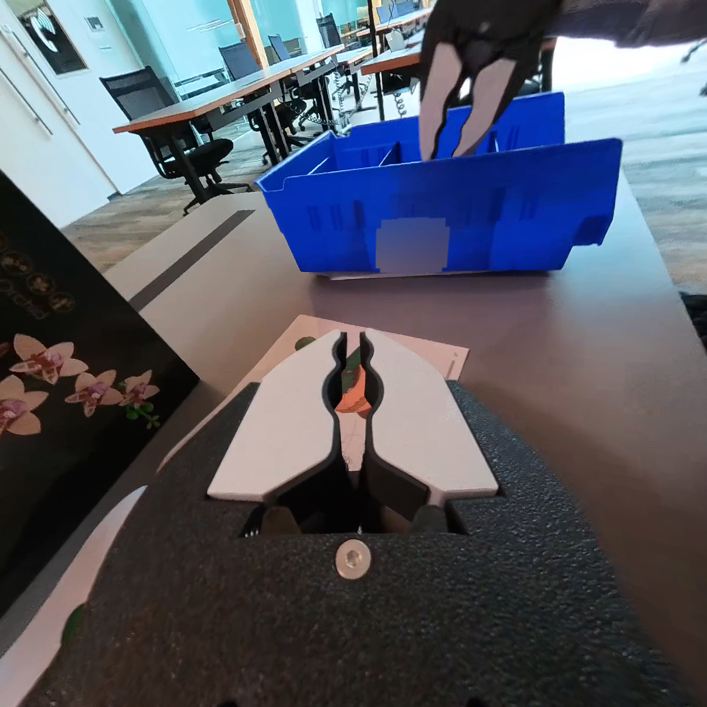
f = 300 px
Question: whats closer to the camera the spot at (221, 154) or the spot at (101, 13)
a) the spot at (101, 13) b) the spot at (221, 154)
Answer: b)

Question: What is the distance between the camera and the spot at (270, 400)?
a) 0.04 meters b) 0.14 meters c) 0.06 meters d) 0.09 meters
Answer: d)

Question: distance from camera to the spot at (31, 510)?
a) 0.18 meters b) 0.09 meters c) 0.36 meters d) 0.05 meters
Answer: a)

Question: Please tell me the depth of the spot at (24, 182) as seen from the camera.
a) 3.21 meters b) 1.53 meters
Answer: a)

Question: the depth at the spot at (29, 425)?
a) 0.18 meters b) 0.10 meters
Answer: a)

